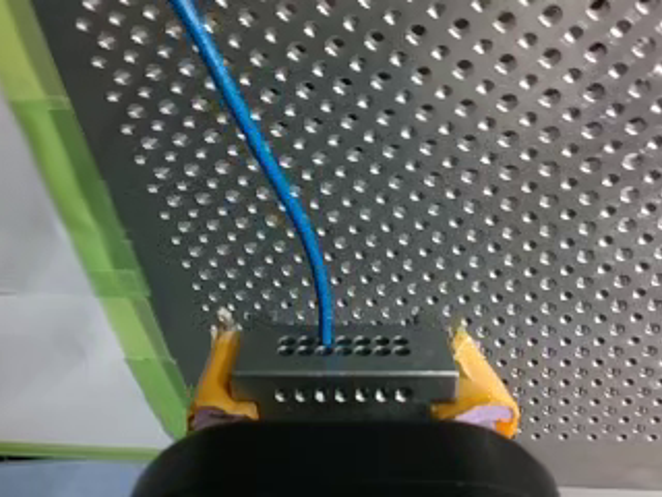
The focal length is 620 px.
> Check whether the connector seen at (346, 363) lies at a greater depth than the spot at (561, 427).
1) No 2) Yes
1
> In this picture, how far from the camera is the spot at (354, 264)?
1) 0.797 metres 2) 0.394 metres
2
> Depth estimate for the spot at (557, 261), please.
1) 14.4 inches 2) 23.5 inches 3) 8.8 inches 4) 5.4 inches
1
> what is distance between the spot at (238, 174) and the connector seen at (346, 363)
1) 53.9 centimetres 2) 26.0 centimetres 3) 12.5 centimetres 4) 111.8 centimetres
2
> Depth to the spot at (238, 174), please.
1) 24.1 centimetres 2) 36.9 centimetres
2
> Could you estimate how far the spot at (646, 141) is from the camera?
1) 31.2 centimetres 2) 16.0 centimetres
1
